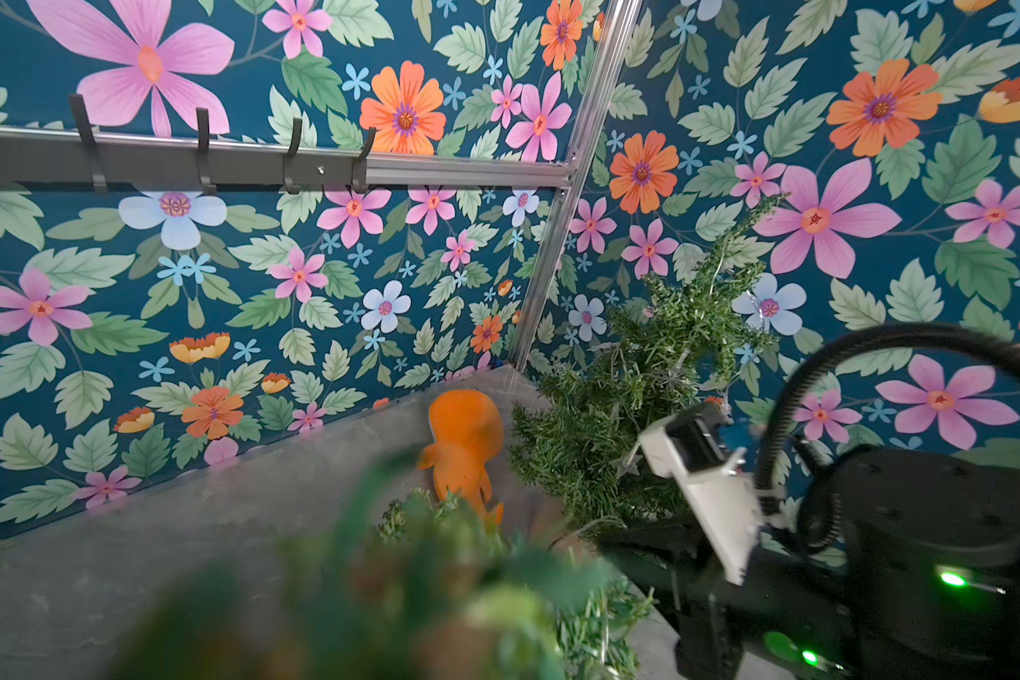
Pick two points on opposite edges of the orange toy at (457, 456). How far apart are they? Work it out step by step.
Real span ≈ 11.1 cm
Edge pixels: (421, 456), (493, 457)
Apparent span = √((493 - 421)² + (457 - 456)²) = 72 px
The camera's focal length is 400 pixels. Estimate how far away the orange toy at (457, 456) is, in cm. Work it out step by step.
Distance = focal length · real span / apparent span = 400 · 11.1 / 72 = 61.7 cm
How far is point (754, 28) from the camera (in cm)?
50.4
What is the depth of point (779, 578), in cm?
22.4
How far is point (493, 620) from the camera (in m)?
0.08
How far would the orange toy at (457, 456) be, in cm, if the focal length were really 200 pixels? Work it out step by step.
Distance = focal length · real span / apparent span = 200 · 11.1 / 72 = 30.8 cm
